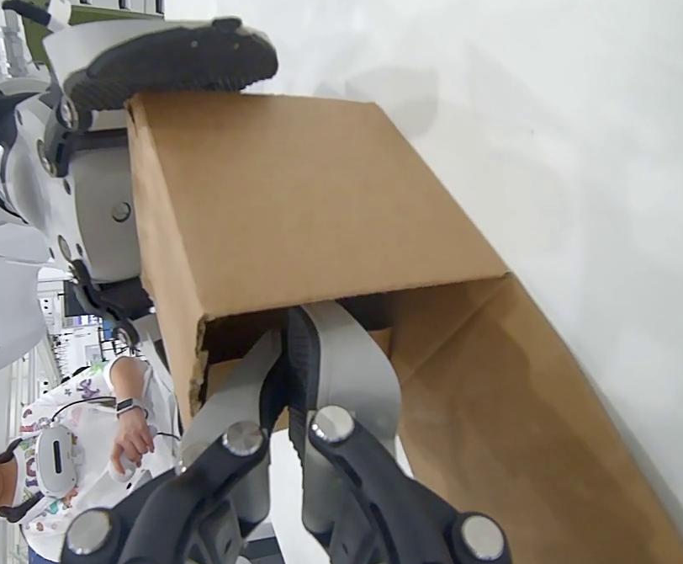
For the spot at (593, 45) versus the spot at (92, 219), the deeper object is the spot at (92, 219).
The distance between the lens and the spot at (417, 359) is 137 mm.
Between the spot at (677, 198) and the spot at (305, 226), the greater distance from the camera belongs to the spot at (305, 226).
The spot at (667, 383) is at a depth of 76 mm.
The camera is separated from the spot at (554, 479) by 95 mm.
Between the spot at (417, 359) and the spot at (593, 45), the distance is 94 mm.
